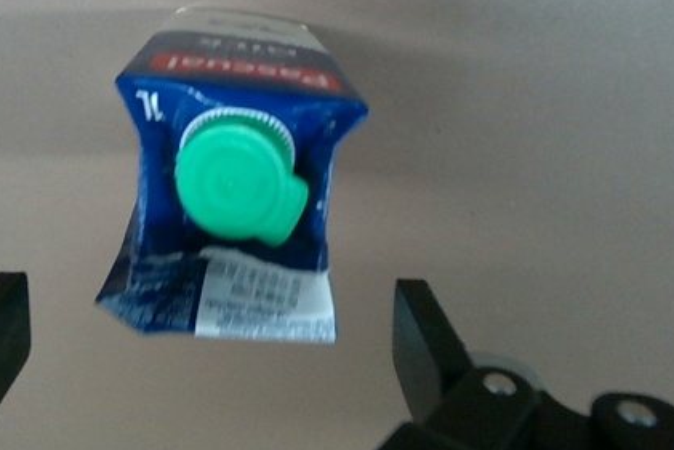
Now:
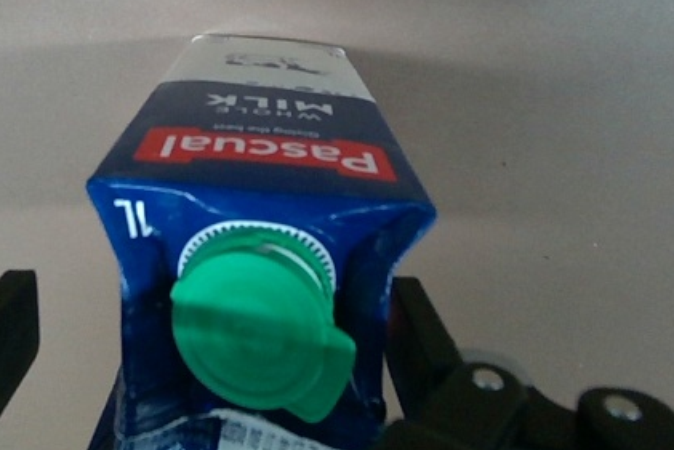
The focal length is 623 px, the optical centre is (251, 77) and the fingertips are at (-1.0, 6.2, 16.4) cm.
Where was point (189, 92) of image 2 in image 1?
[183, 36]
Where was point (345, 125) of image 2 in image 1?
[304, 62]
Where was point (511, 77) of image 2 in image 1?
[447, 56]
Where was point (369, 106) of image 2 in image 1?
[323, 55]
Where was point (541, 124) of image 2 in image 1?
[471, 97]
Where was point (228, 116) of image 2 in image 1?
[215, 50]
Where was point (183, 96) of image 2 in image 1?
[178, 38]
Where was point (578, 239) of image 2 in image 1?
[499, 198]
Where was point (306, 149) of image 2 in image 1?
[276, 70]
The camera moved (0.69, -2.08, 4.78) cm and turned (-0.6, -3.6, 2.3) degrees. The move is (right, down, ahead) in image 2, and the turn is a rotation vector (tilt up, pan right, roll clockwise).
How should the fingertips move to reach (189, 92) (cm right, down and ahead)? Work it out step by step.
In image 1: (183, 36)
Lens distortion: small
With the camera's turn undone = (183, 36) rotated by (0.6, 3.6, -2.3) degrees = (221, 32)
Disparity in y = 32 − 92 = -60 px
Pixels from centre = 32 − 77 = -45 px
Depth = (focal length × move down − pixels from centre × move ahead) ÷ disparity = (623 × (-2.08) − (-45) × 4.78) ÷ (-60) = (-1295.84 − (-215.1)) ÷ (-60) = -1080.74 ÷ (-60) = 18.0 cm
Right of the camera = (x − centre x) × depth ÷ focal length = (189 − 251) × 18.0 ÷ 623 = -1.8 cm
Down from the camera = (y − centre y) × depth ÷ focal length = (92 − 77) × 18.0 ÷ 623 = 0.4 cm
Offset = (right, down, depth) − fingertips = (-1.8, 0.4, 18.0) − (-1.0, 6.2, 16.4) = (-0.8, -5.8, 1.6) cm
Would closing now pinch that exact spot? no
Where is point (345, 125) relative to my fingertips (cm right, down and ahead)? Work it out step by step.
In image 1: (304, 62)
Lens distortion: small
With the camera's turn undone = (304, 62) rotated by (0.6, 3.6, -2.3) degrees = (343, 52)
Disparity in y = 52 − 125 = -73 px
Pixels from centre = 52 − 77 = -25 px
Depth = (focal length × move down − pixels from centre × move ahead) ÷ disparity = (623 × (-2.08) − (-25) × 4.78) ÷ (-73) = (-1295.84 − (-119.5)) ÷ (-73) = -1176.34 ÷ (-73) = 16.1 cm
Right of the camera = (x − centre x) × depth ÷ focal length = (345 − 251) × 16.1 ÷ 623 = 2.4 cm
Down from the camera = (y − centre y) × depth ÷ focal length = (125 − 77) × 16.1 ÷ 623 = 1.2 cm
Offset = (right, down, depth) − fingertips = (2.4, 1.2, 16.1) − (-1.0, 6.2, 16.4) = (3.4, -5.0, -0.3) cm
Would closing now pinch that exact spot? no
